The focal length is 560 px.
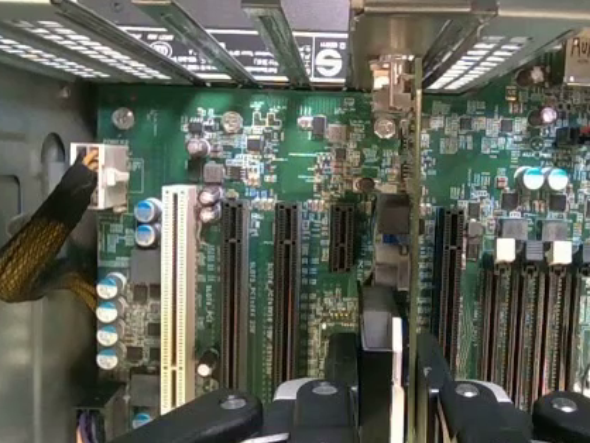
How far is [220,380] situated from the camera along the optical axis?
0.219 m

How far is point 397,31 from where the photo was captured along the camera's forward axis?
119 mm

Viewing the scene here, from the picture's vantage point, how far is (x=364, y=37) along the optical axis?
0.415ft

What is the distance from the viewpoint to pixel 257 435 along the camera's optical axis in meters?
0.102

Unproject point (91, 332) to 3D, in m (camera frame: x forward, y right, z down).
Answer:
(0.236, -0.083, 0.045)

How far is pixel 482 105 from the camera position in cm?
20.6

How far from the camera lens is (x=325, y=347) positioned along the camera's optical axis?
22.0 cm

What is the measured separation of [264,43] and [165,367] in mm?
130

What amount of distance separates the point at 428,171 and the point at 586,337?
0.299ft

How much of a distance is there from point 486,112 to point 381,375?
0.389 feet

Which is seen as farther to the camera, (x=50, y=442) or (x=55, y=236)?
(x=50, y=442)

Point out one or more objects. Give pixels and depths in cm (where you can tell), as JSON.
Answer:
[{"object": "gpu", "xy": [394, 284], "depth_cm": 15.7}, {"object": "yellow-sleeved cable", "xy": [38, 250]}]

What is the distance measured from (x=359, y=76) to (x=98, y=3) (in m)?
0.093

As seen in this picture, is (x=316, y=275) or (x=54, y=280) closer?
(x=54, y=280)

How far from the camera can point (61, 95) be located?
206mm

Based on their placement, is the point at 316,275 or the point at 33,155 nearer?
the point at 33,155

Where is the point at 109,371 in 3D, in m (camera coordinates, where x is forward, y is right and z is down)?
(0.225, -0.072, 0.059)

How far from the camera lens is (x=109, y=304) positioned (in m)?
0.218
